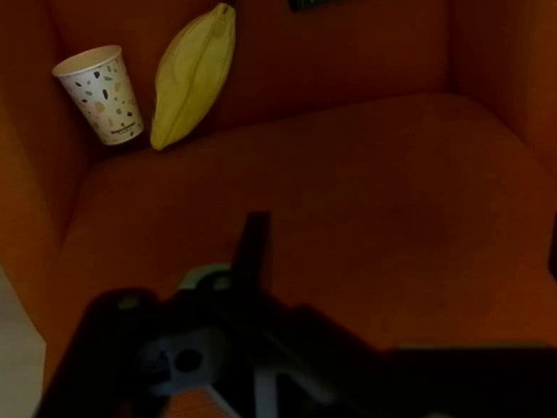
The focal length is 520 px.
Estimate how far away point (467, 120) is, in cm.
71.3
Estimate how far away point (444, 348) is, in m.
0.098
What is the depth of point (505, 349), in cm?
9.7
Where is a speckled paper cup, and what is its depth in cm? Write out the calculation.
Position in the image: (93, 76)
Opposite edges: (84, 51), (115, 144)
Apparent size = sqrt((115 - 84)**2 + (144 - 51)**2) = 98 px
True size ~ 12.7 cm
Depth = focal length * true size / apparent size = 520 * 12.7 / 98 = 67.4 cm
